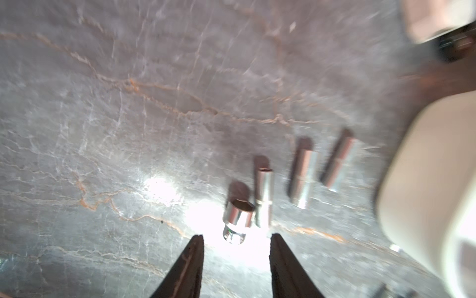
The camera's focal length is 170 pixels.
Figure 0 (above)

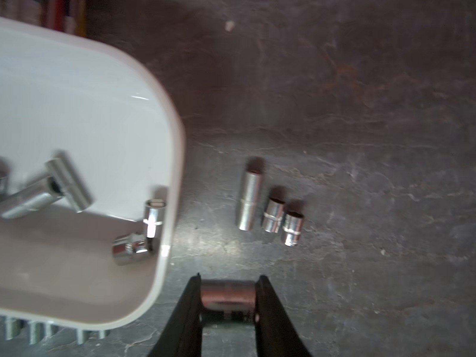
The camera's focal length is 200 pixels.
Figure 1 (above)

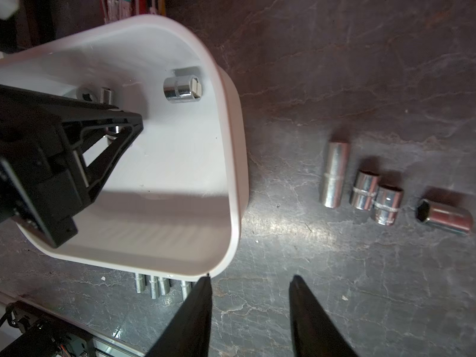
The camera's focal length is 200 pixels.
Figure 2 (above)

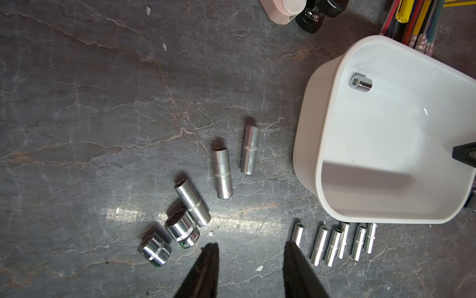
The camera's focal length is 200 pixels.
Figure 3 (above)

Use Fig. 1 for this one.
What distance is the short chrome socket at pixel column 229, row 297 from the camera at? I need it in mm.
Close to 84 millimetres.

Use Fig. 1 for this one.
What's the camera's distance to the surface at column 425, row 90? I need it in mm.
I'd estimate 173 millimetres.

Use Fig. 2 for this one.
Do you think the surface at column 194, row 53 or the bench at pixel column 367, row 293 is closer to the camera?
Should be the surface at column 194, row 53.

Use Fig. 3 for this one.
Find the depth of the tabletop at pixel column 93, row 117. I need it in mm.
It's roughly 177 millimetres from the lens.

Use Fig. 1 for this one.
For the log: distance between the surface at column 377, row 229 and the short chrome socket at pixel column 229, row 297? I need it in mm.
Somewhere around 176 millimetres.

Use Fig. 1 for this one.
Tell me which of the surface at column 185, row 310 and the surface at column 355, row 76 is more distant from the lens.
I'd go with the surface at column 355, row 76.

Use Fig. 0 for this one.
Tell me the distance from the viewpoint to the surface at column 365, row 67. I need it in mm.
I'd say 154 millimetres.

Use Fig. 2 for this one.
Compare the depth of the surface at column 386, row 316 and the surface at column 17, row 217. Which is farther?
The surface at column 386, row 316.

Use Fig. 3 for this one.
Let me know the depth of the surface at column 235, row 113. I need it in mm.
I'd say 208 millimetres.

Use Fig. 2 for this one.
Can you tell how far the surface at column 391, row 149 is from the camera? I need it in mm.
That's 143 millimetres.

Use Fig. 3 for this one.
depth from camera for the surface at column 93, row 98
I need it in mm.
Around 174 millimetres.

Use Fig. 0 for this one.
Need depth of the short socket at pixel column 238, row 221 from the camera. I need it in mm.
I'd say 137 millimetres.

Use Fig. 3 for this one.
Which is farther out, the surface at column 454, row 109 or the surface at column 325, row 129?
The surface at column 454, row 109 is more distant.

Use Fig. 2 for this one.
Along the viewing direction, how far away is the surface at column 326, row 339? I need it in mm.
The surface at column 326, row 339 sits about 59 millimetres away.

